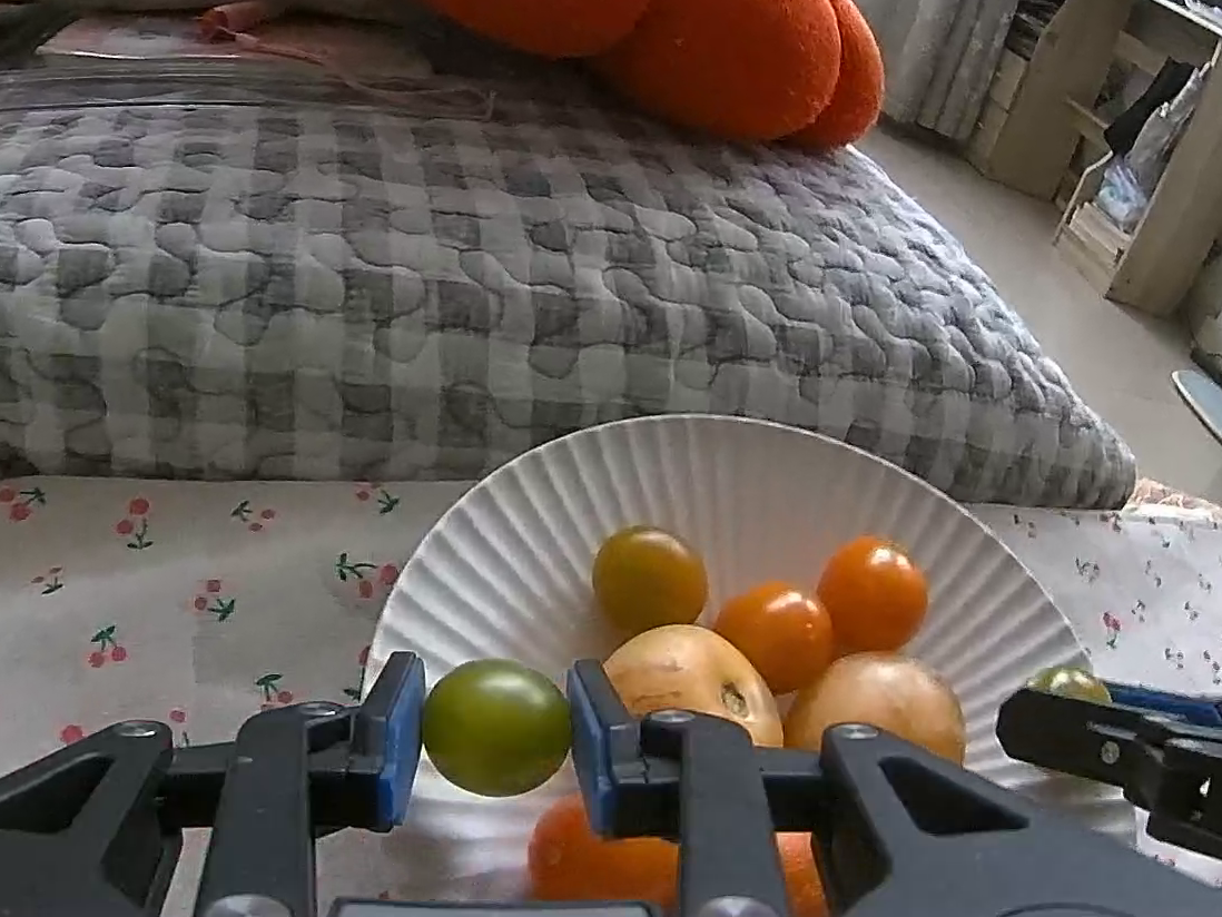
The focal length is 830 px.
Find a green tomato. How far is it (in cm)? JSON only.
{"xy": [496, 731], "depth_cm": 13.6}
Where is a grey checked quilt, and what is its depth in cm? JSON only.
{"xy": [268, 288], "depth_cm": 24.4}
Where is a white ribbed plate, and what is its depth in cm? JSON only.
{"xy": [762, 500], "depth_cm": 24.6}
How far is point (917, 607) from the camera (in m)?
0.208
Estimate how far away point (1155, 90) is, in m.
1.201
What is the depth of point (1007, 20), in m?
1.635
